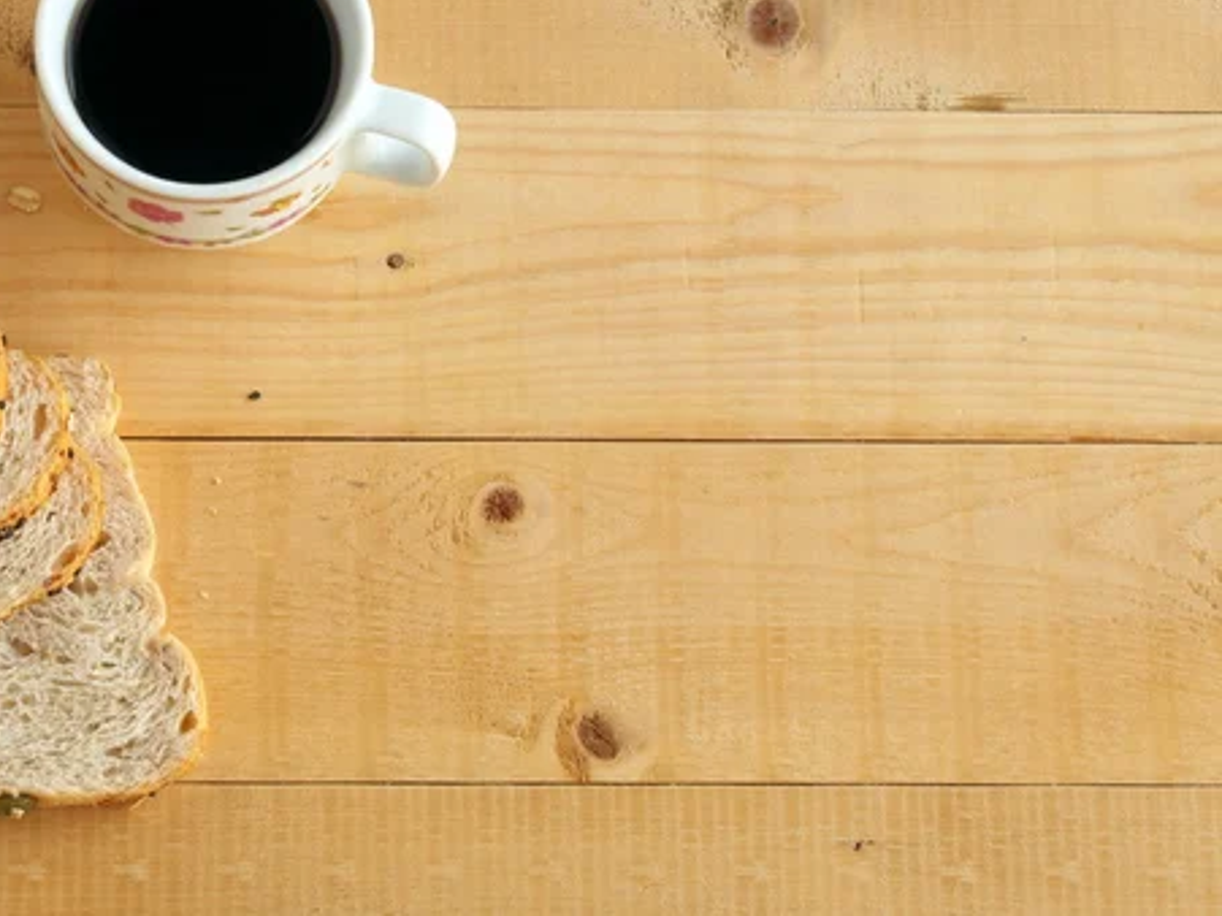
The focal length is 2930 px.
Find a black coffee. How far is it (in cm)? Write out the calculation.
Pixel: (204, 58)
Edge pixels: (71, 58), (334, 60)
Size in pixels = sqrt((334 - 71)^2 + (60 - 58)^2) = 263 px
Real size ≈ 6.8 cm
Depth = focal length * real size / size in pixels = 2930 * 6.8 / 263 = 75.8 cm
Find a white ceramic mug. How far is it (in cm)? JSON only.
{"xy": [291, 182], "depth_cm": 75.4}
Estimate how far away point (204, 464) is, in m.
0.809
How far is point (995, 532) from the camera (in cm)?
82.3
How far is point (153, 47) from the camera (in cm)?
76.4
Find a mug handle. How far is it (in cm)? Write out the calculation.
Pixel: (402, 136)
Edge pixels: (359, 126), (453, 153)
Size in pixels = sqrt((453 - 359)^2 + (153 - 126)^2) = 98 px
Real size ≈ 2.5 cm
Depth = focal length * real size / size in pixels = 2930 * 2.5 / 98 = 74.7 cm
